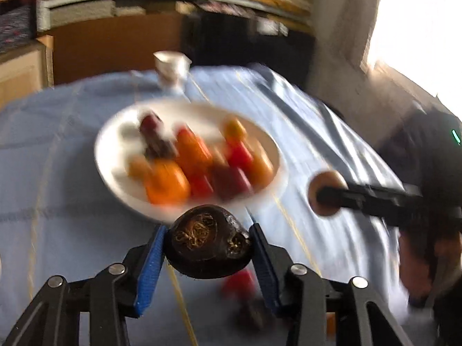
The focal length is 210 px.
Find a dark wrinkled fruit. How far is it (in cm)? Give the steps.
Pixel: (208, 243)
Endpoints: (181, 215), (231, 274)
Span in the image = √((231 - 181)² + (274 - 215)²) = 77 px
Actual span ≈ 4.2 cm
Depth = focal length · actual span / span in the image = 210 · 4.2 / 77 = 11.5 cm
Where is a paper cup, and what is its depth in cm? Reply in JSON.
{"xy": [170, 66], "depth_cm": 42.2}
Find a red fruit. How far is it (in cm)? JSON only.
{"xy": [240, 286], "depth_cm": 17.1}
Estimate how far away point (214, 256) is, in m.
0.101
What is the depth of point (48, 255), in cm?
17.4
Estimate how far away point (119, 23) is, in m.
0.894
